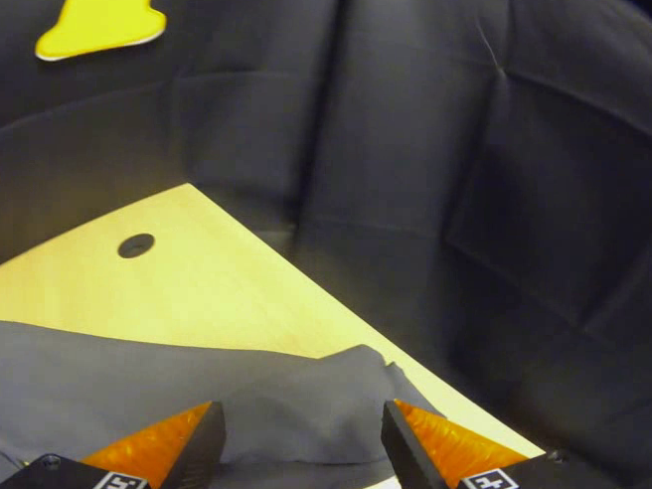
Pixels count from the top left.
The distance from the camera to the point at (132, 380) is 8 inches.
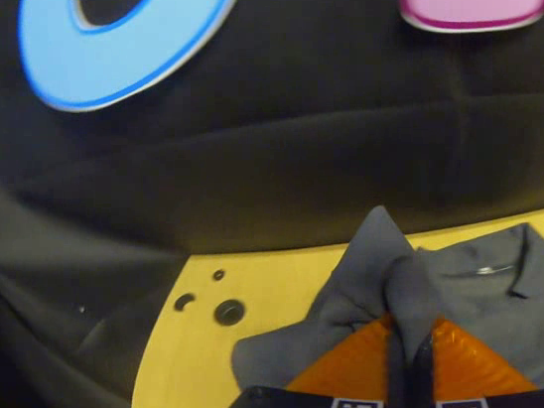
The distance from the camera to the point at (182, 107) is 11 inches.
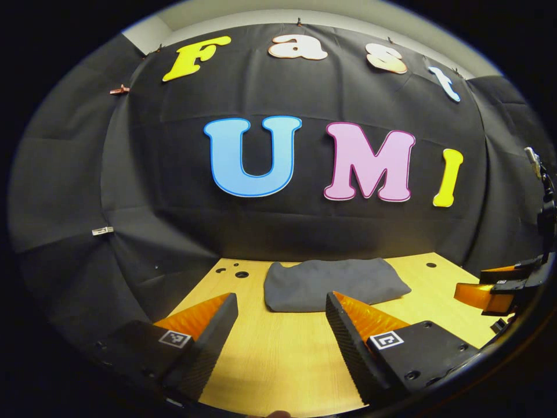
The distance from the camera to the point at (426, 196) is 23 inches.
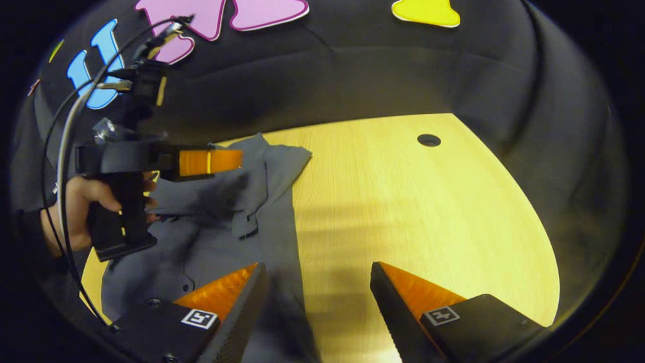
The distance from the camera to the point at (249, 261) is 11 inches.
